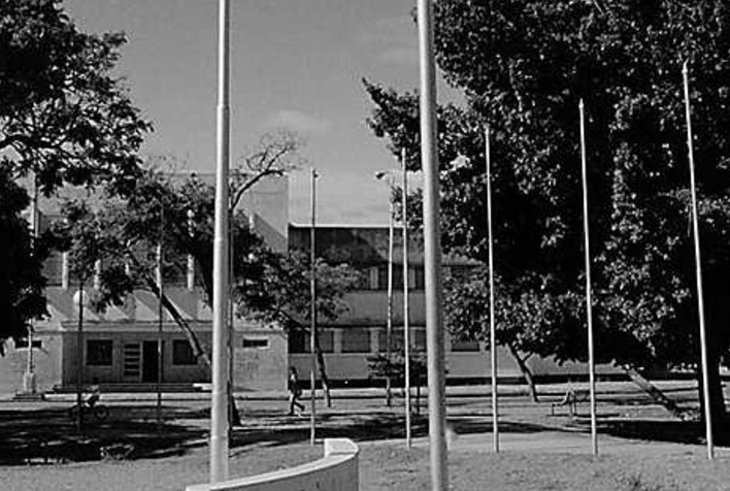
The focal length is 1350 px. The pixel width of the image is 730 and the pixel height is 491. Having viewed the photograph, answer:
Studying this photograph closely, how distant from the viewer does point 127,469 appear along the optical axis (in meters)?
27.4

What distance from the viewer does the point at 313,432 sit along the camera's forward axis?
35021 millimetres

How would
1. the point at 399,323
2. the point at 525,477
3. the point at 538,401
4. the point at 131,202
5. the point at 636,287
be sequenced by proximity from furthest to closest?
the point at 399,323, the point at 538,401, the point at 131,202, the point at 636,287, the point at 525,477

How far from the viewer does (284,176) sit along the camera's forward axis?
2444 inches

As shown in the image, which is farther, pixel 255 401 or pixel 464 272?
pixel 255 401

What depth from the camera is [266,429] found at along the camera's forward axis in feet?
133

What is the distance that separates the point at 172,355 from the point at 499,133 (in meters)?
39.1

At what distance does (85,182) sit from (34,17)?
4608 mm

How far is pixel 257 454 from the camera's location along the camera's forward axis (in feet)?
104

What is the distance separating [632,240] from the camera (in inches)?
1239

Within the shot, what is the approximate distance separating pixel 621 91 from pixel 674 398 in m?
28.5

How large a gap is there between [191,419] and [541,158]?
17767 millimetres

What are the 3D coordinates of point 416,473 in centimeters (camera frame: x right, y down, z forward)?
(95, 429, 2571)

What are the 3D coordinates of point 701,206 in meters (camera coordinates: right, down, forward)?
(7.68, -0.89, 31.04)

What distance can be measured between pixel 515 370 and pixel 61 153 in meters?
42.7

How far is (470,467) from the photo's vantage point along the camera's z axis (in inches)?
1048

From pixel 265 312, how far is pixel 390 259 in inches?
472

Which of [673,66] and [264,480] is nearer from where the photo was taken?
[264,480]

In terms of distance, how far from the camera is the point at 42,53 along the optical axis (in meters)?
32.8

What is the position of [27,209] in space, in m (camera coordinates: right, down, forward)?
(-9.73, -1.02, 38.58)

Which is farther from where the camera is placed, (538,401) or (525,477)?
(538,401)

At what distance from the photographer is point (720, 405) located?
3535 centimetres

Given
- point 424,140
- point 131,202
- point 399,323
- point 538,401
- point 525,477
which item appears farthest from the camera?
point 399,323
